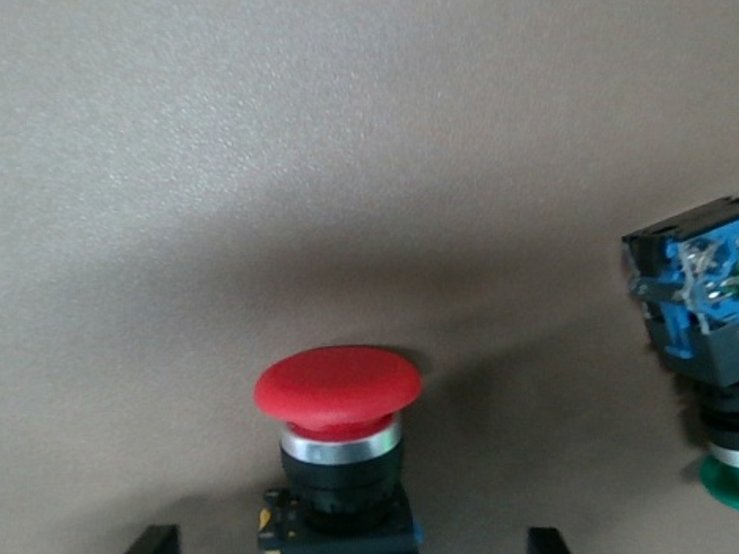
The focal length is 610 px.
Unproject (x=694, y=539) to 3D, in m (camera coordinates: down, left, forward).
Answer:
(0.083, -0.103, 0.184)

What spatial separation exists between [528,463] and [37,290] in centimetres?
14.1

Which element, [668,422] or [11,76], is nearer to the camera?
[11,76]

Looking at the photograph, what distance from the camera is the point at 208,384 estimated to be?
163 mm

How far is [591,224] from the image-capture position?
0.168 metres

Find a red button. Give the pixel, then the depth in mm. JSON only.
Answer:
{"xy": [337, 400], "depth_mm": 140}

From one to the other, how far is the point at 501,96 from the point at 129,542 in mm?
157

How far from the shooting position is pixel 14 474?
0.523 feet

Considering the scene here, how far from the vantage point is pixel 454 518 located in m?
0.176

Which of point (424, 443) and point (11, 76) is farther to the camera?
point (424, 443)

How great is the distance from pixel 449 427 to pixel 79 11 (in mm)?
141

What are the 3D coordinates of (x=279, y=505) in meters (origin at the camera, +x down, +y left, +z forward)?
(0.060, 0.024, 0.158)

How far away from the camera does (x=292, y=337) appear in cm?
16.4

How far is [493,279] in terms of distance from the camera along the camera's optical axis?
0.167m

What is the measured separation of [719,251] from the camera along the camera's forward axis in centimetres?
14.4

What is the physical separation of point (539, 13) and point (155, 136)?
102mm

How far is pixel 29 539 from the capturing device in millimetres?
161
